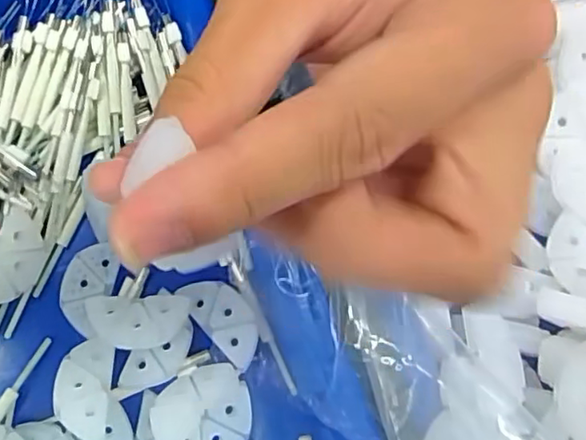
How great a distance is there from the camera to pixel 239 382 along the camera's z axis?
8.69 inches

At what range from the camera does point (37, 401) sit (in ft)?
0.710

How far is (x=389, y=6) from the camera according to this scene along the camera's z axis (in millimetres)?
130

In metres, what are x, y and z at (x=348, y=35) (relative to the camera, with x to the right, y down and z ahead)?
(0.012, -0.041, 0.136)

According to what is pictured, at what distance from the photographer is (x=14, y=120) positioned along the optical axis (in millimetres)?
223

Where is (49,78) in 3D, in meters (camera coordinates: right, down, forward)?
(-0.099, -0.058, 0.229)

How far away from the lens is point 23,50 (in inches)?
8.92

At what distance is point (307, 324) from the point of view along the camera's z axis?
0.217 meters

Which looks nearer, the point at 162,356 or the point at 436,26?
the point at 436,26

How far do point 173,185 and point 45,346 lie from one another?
0.513ft

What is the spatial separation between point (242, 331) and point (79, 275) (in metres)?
0.068

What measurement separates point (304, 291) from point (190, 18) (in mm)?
119

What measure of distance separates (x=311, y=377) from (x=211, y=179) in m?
0.137

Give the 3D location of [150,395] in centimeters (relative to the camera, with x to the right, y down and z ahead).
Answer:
(-5.5, 6.8, 22.2)

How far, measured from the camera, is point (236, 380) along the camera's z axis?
220 millimetres

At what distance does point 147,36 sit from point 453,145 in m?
0.154

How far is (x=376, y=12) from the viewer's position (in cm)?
13.2

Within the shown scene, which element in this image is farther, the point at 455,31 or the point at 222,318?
the point at 222,318

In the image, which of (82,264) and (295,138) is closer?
(295,138)

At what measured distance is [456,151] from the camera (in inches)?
5.27

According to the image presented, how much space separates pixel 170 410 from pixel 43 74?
14.2 centimetres
